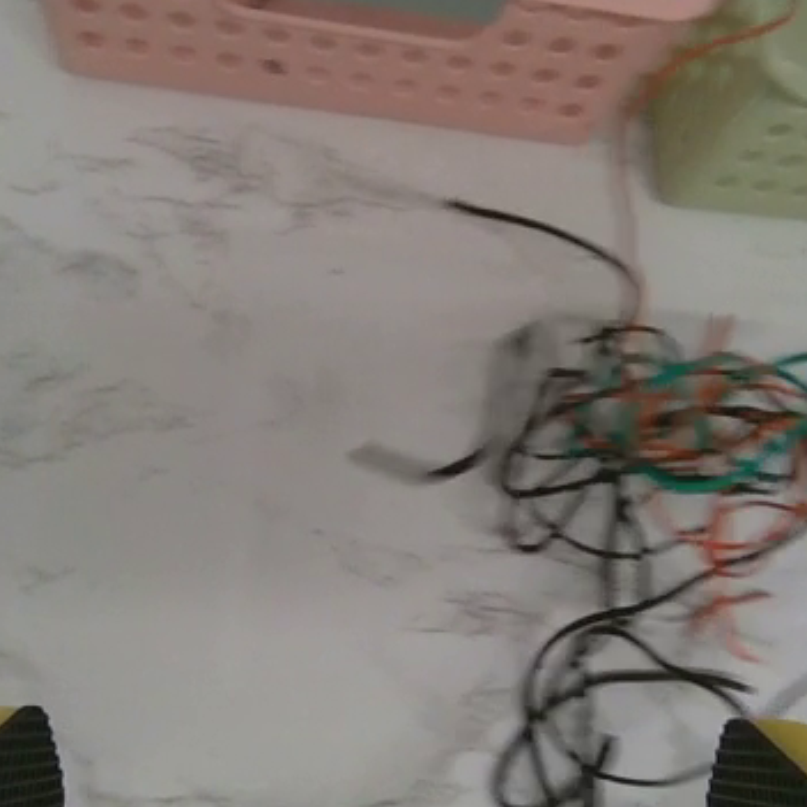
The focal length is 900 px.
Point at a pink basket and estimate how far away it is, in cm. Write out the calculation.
Location: (516, 37)
Opposite edges: (54, 37), (677, 37)
Span in pixels = 677 - 54 = 623 px
True span ≈ 19.7 cm
Distance from the camera = focal length · true span / span in pixels = 900 · 19.7 / 623 = 28.5 cm
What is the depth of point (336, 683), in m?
0.271
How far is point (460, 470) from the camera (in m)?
0.294
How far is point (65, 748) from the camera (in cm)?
25.5
